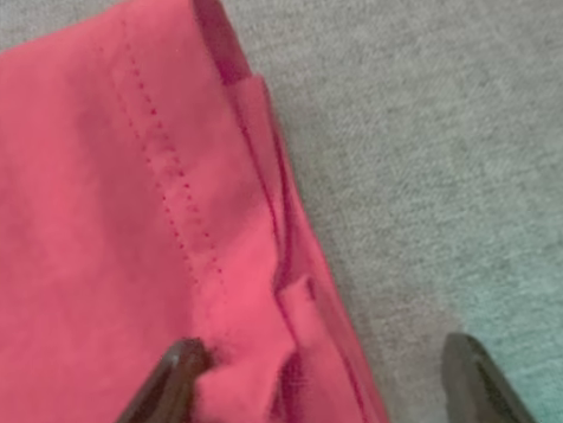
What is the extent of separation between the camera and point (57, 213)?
0.112m

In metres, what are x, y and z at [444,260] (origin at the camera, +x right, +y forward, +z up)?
(0.028, 0.101, -0.008)

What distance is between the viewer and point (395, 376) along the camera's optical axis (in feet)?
0.307

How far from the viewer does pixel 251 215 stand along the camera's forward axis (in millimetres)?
107

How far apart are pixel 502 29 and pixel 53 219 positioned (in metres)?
0.095

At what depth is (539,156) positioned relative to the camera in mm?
106

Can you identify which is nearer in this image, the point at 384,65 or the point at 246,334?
the point at 246,334

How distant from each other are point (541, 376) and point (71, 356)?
82 millimetres

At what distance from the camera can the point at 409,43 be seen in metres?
0.125

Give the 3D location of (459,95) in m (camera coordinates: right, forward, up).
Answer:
(0.035, 0.116, 0.022)

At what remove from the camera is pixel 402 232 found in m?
0.105

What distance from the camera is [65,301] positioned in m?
0.110

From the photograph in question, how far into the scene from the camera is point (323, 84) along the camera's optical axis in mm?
125

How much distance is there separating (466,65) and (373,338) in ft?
0.191

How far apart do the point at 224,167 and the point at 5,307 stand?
0.050 metres

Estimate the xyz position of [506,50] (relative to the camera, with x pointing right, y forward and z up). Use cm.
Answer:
(4.4, 11.9, 3.1)

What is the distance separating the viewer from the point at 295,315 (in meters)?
0.098

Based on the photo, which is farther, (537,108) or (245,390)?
(537,108)

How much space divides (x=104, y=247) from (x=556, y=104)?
0.288ft

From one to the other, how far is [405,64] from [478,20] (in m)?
0.018

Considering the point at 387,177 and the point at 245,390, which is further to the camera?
the point at 387,177
